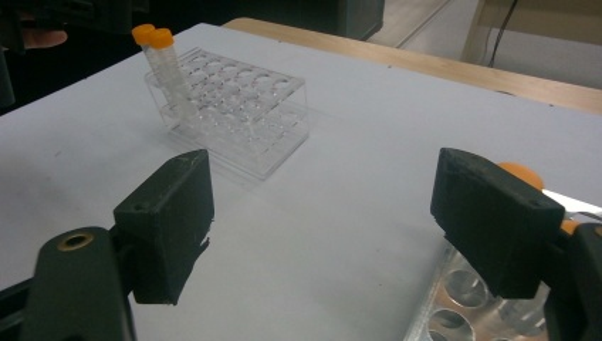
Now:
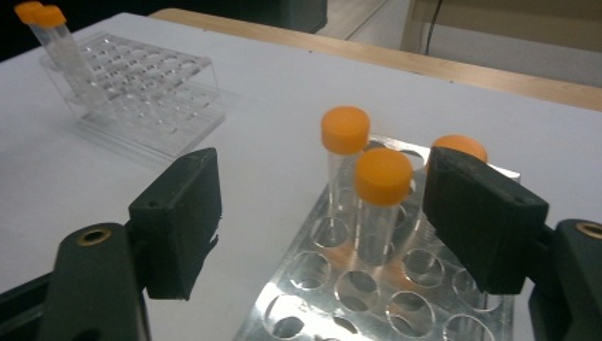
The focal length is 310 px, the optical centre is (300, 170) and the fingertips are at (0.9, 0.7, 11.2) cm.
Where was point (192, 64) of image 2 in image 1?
[285, 84]
